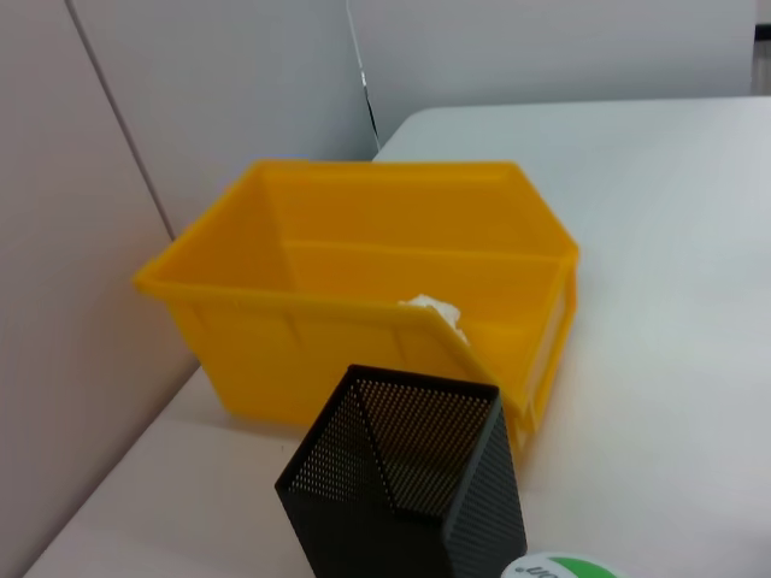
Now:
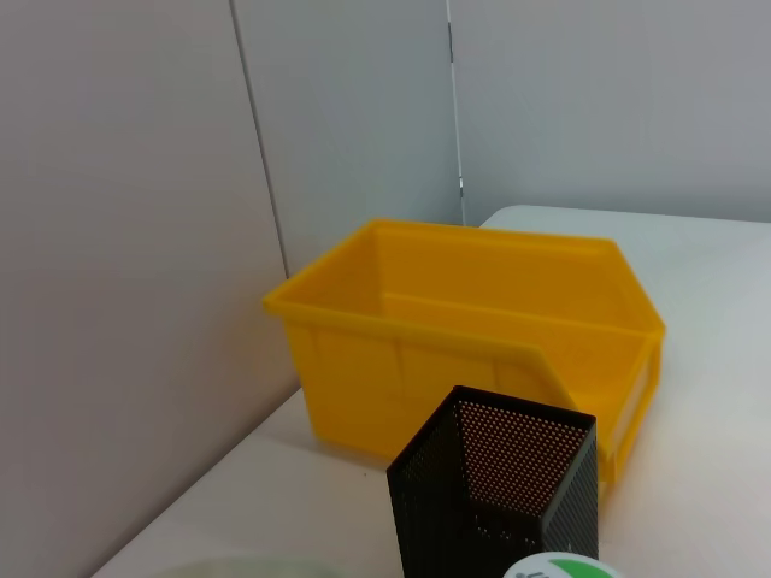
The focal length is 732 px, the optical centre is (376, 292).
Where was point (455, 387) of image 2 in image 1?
[350, 367]
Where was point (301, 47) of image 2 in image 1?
out of view
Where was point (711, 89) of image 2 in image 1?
out of view
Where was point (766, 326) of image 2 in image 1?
[686, 223]
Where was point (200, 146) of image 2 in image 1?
[30, 111]
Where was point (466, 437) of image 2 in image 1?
[371, 415]
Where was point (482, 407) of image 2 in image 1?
[382, 385]
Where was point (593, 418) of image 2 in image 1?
[496, 388]
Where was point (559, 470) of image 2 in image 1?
[470, 440]
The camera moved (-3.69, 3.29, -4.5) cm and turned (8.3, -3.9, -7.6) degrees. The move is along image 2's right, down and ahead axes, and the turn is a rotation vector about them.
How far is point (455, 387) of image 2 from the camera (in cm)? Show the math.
Match in image 1: (350, 367)
Lens distortion: small
Corrected for the turn = (350, 367) rotated by (-8.3, 3.9, 7.6) degrees = (383, 475)
Shift in y = 475 - 387 = 88 px
Pixels from centre = 475 - 292 = 183 px
Depth = (focal length · move down - pixels from centre · move ahead) / shift = (732 · 3.29 - 183 · (-4.5)) / 88 = (2408.28 - (-823.5)) / 88 = 3231.78 / 88 = 36.7 cm
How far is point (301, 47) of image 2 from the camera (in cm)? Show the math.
Match in image 1: out of view, so can't triangulate
Depth by eye ≈ 56.3 cm
